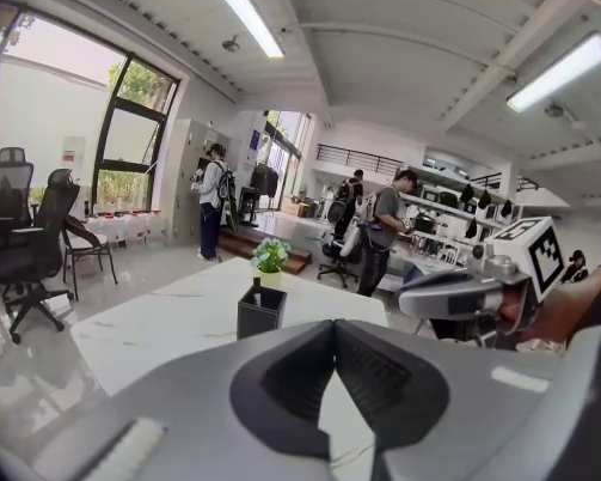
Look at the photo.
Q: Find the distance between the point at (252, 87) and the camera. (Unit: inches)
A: about 108.2 in
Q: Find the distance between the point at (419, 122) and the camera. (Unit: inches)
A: about 84.8 in
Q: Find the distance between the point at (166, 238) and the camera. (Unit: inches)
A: about 97.4 in
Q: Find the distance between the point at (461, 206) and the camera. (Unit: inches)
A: about 75.6 in
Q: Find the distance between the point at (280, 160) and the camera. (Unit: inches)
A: about 178.1 in
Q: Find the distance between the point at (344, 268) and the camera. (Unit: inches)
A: about 110.2 in
